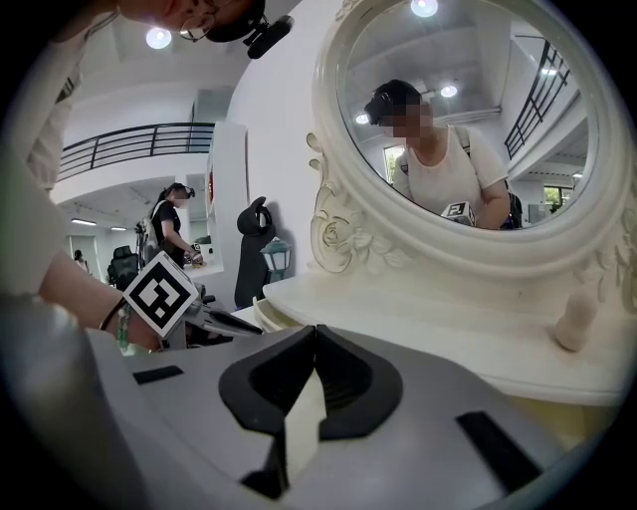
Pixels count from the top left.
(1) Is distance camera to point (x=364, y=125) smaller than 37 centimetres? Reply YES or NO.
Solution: YES.
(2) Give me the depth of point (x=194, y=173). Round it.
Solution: 225 centimetres from the camera.
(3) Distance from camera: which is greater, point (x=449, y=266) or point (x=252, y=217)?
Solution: Point (x=252, y=217), it's more distant.
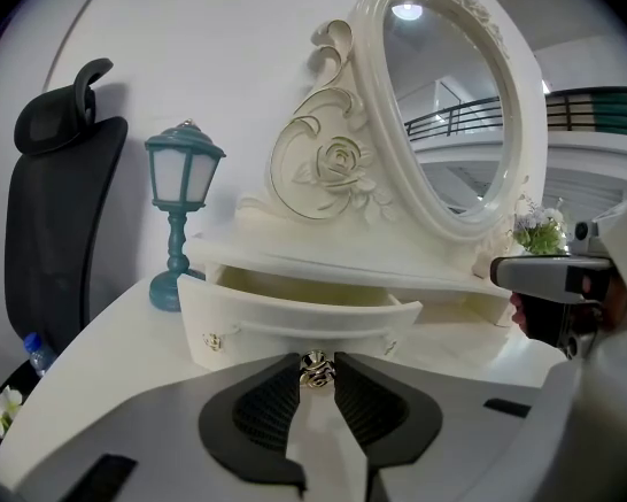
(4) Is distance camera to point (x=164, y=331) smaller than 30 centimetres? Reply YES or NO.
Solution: YES.
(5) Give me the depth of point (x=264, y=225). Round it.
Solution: 22 centimetres from the camera.
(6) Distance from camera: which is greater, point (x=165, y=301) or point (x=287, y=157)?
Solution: Point (x=287, y=157), it's more distant.
